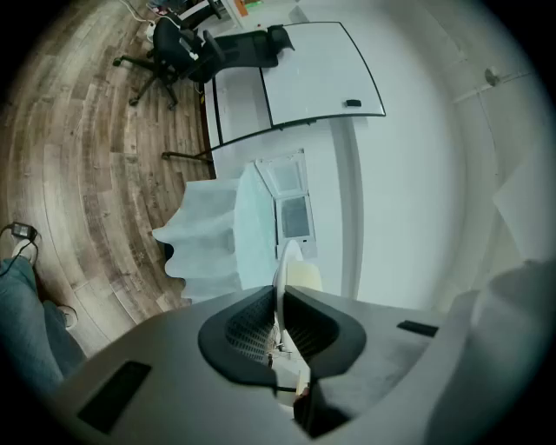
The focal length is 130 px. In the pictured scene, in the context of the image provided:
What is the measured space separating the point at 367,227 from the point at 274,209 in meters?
0.884

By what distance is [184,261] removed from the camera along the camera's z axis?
0.397m

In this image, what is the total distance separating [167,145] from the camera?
0.797m

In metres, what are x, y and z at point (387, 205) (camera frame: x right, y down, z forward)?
(0.995, -0.153, 0.993)

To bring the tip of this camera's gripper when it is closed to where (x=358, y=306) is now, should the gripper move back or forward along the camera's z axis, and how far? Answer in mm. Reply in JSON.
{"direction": "back", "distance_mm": 52}

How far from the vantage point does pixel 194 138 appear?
109.4cm

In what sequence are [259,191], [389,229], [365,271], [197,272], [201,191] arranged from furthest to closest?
[365,271]
[389,229]
[259,191]
[201,191]
[197,272]

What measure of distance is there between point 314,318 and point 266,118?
1487mm

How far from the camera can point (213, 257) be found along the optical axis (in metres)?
0.391

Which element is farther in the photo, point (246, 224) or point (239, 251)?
point (246, 224)

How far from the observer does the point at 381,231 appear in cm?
106.3

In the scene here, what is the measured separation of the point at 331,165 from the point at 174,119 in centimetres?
153.1

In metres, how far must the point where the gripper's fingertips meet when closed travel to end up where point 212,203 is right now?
0.431

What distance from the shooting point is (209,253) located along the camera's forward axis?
0.396 m

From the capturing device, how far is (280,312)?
3.63 inches

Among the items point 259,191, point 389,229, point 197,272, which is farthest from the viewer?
point 389,229

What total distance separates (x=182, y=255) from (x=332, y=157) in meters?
1.311

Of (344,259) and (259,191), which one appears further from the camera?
(344,259)

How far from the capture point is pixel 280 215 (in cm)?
90.8

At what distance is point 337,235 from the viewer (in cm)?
129.8

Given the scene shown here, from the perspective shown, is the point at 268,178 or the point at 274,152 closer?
the point at 268,178

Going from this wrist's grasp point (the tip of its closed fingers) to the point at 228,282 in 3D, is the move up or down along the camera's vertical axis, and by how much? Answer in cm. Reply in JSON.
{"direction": "down", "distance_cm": 14.5}

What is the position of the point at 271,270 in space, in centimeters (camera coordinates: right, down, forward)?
(-3.6, 26.3, 68.4)

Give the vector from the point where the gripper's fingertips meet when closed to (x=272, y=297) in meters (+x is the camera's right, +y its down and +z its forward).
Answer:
(-0.013, 0.006, -0.015)

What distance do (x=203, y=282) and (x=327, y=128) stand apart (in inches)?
57.12

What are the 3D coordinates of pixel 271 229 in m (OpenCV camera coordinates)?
(-0.041, 0.042, 0.804)

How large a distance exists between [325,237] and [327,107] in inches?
45.85
